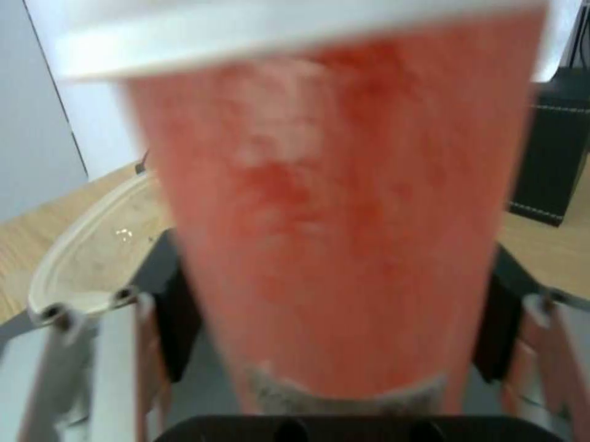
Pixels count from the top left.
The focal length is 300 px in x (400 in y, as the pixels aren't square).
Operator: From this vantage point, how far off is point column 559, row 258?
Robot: 9.8 in
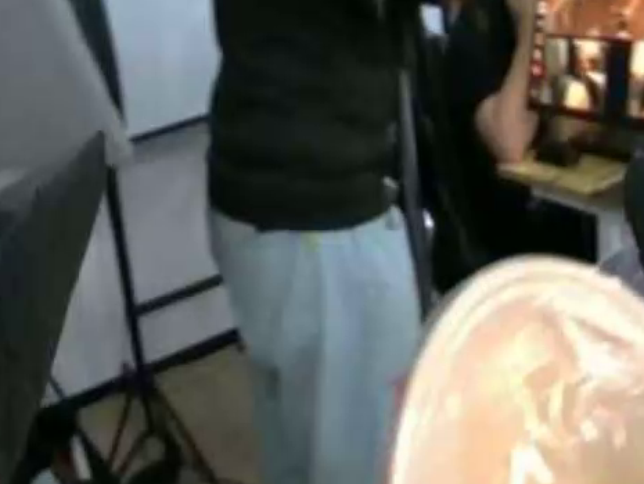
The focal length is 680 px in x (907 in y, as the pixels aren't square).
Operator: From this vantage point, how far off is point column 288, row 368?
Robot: 43.9 in
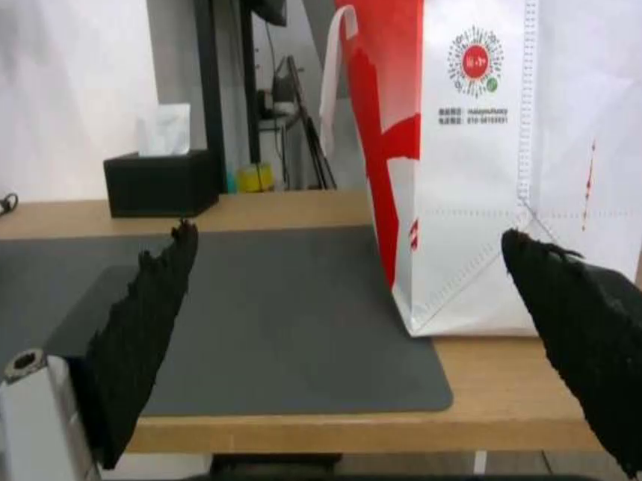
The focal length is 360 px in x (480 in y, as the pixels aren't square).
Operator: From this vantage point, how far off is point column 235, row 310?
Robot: 17.4 in
